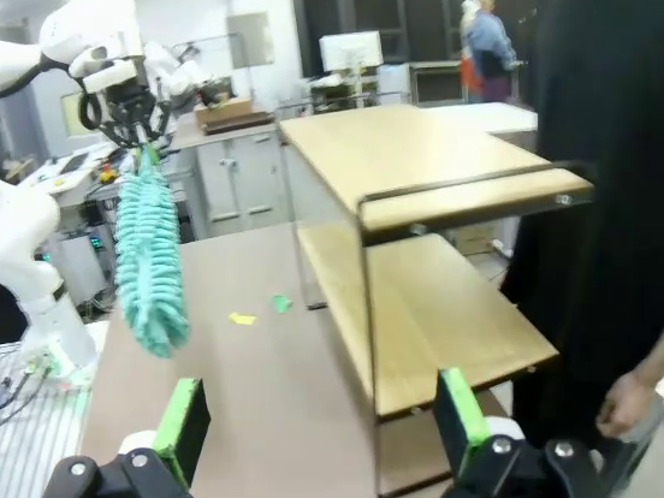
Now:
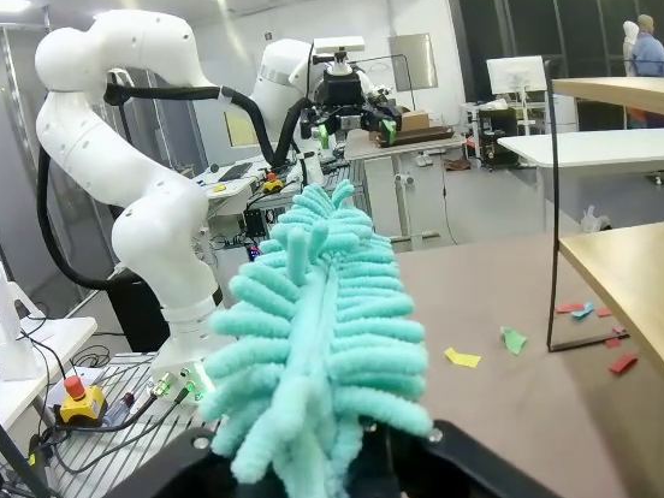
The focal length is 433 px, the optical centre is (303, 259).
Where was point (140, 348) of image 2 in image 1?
[5, 340]
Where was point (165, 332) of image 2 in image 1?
[24, 322]
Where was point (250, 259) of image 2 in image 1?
[93, 246]
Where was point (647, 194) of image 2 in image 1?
hidden
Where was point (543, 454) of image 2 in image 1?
[293, 380]
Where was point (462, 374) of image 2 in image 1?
[242, 330]
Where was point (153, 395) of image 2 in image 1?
[26, 374]
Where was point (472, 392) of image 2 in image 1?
[247, 342]
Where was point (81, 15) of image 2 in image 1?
out of view
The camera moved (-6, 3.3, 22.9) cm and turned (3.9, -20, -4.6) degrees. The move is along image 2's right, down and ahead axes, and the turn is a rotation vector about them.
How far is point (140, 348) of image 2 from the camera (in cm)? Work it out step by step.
In image 1: (5, 340)
Lens distortion: too large to triangulate
Depth ≈ 235.0 cm
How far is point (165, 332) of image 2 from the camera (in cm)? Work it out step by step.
In image 1: (24, 322)
Lens distortion: too large to triangulate
Depth ≈ 227.3 cm
